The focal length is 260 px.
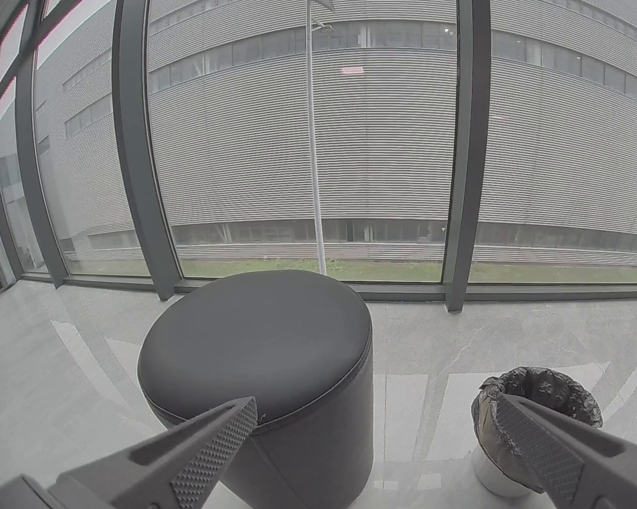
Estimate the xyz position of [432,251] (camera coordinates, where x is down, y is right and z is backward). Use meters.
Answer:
(-0.015, 0.475, -1.000)

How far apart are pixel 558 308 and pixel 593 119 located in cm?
84.2

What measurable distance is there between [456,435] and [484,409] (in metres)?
0.232

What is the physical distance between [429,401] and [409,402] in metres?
0.056

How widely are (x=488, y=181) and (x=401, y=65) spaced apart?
539mm

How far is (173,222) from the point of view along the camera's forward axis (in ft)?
4.060

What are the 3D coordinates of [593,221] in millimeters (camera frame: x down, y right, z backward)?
(-178, 1205, -731)

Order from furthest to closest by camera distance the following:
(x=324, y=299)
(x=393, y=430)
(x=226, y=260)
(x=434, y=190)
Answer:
1. (x=226, y=260)
2. (x=434, y=190)
3. (x=393, y=430)
4. (x=324, y=299)

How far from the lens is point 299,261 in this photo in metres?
1.166

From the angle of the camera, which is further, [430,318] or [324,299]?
[430,318]

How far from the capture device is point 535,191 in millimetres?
781

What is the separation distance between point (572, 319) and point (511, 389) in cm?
79.6

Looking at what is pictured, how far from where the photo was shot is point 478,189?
745 millimetres

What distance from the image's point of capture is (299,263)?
1.173 metres

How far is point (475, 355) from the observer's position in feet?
2.324

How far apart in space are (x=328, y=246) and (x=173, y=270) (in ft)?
2.718

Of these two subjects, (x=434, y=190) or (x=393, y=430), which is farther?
(x=434, y=190)

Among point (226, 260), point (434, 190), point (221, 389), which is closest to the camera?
point (221, 389)

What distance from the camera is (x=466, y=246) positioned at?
0.830 m

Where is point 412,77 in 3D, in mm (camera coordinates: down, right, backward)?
(-630, 299, -761)

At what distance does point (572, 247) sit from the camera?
0.807 m

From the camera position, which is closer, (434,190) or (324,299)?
(324,299)

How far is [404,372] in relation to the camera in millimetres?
711
